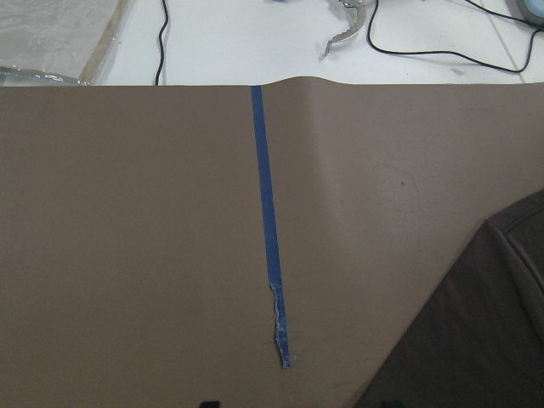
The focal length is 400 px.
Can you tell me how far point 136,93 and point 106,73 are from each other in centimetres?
17.2

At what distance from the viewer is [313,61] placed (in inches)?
21.80

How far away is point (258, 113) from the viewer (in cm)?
37.1

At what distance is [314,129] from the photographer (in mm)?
368

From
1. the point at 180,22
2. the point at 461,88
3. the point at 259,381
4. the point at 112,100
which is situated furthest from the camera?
the point at 180,22

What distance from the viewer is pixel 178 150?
13.58 inches

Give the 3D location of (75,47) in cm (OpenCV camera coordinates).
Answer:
(-25.3, -20.4, 50.5)

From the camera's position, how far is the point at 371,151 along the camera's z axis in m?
0.363

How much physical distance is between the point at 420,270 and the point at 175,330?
192 millimetres

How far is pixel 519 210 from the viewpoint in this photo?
0.347m

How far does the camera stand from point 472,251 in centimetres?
32.5

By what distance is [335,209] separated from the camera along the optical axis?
332 millimetres

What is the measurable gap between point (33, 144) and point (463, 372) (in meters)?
0.384

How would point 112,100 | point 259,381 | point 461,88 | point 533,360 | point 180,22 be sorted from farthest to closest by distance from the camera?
1. point 180,22
2. point 461,88
3. point 112,100
4. point 533,360
5. point 259,381

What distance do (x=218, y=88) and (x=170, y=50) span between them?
0.203 m

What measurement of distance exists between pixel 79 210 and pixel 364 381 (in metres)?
0.249

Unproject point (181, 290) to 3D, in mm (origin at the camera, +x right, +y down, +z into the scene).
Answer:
(-67, 62, 291)

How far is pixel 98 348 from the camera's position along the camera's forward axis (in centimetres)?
26.8

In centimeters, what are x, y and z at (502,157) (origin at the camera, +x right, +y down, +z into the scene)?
(21.8, -4.6, 37.4)

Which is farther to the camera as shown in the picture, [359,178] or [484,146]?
[484,146]

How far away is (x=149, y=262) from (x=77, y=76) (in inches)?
12.16

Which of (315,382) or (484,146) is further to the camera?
(484,146)

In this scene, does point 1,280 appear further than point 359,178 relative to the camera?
No
